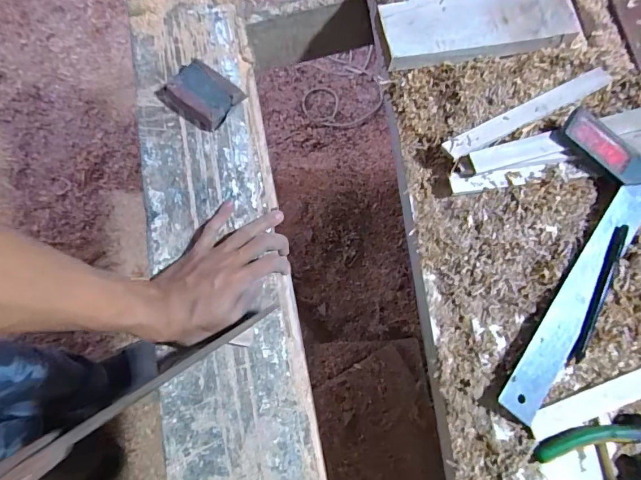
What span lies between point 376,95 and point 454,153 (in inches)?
30.65

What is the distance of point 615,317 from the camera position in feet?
1.265

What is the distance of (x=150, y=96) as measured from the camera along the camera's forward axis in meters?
0.458

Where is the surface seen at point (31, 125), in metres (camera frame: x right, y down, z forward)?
(-0.812, -0.322, 1.111)

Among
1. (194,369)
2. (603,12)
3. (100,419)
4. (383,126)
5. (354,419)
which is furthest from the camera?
(383,126)

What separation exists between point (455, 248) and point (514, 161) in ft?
0.363

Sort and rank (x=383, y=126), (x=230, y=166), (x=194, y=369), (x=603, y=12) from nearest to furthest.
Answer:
1. (x=194, y=369)
2. (x=230, y=166)
3. (x=603, y=12)
4. (x=383, y=126)

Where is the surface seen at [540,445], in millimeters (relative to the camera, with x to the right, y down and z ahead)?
(199, 186, 357)

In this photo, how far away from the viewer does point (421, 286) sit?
0.420m

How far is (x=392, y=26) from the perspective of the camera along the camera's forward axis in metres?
0.453

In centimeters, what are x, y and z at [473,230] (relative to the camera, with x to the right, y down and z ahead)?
(15.9, -1.0, 41.2)

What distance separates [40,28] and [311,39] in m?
1.109

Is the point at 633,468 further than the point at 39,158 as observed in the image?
No

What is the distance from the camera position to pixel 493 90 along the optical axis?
1.468 ft

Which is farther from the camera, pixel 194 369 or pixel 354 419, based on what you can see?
pixel 354 419

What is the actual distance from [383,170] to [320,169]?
150mm

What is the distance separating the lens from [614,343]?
38.3cm

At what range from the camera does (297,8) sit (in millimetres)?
574

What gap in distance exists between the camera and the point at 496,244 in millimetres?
406

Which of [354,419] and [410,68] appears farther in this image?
[354,419]

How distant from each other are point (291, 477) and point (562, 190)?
0.395 meters

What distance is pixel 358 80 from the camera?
3.738ft

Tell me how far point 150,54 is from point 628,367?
0.613 metres
